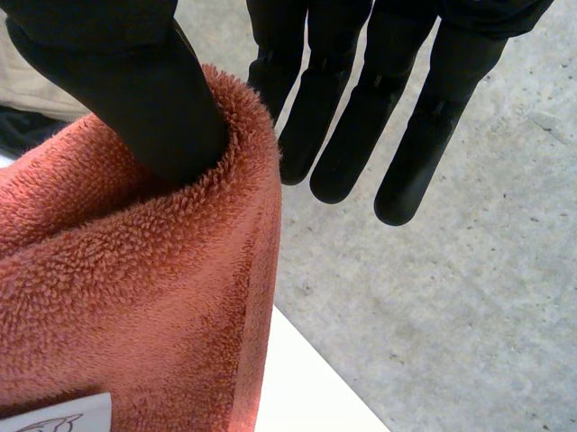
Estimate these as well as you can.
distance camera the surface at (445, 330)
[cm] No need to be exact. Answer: 62 centimeters
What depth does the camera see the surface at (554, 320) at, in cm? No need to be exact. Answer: 57 centimeters
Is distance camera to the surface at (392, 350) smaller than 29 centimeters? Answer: No
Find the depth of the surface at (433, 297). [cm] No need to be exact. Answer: 63 centimeters
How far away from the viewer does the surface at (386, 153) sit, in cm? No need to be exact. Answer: 65 centimeters
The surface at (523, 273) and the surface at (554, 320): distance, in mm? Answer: 86 millimeters
